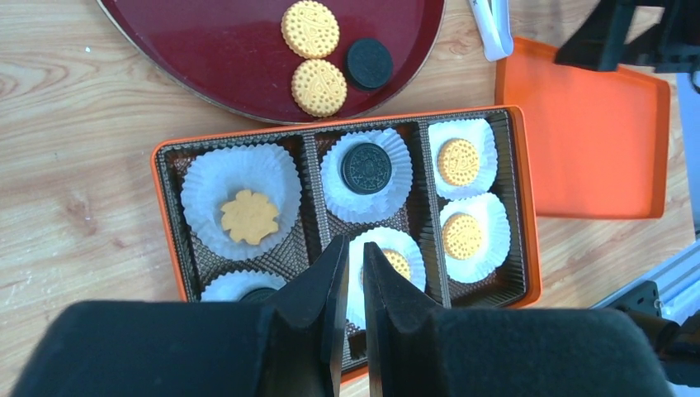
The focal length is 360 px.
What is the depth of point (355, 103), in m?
0.324
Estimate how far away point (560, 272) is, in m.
0.452
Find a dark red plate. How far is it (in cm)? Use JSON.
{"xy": [212, 41], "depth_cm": 27.8}
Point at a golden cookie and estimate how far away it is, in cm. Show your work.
Location: (248, 217)
Edges: (230, 235), (268, 202)
Span in the image = sqrt((268 - 230)^2 + (235 - 202)^2) = 50 px
Physical span: about 3.8 cm
Depth = focal length * physical span / span in the image = 360 * 3.8 / 50 = 27.4 cm
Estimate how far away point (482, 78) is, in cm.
39.2
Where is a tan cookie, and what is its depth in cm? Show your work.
Location: (458, 157)
Edges: (458, 139), (458, 185)
Span in the image = 185 - 139 = 46 px
Physical span: about 4.7 cm
Depth = focal length * physical span / span in the image = 360 * 4.7 / 46 = 36.8 cm
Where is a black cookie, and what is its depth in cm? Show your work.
Location: (366, 167)
Edges: (341, 168), (391, 168)
Span in the image = 391 - 341 = 50 px
Physical span: about 4.7 cm
Depth = focal length * physical span / span in the image = 360 * 4.7 / 50 = 33.8 cm
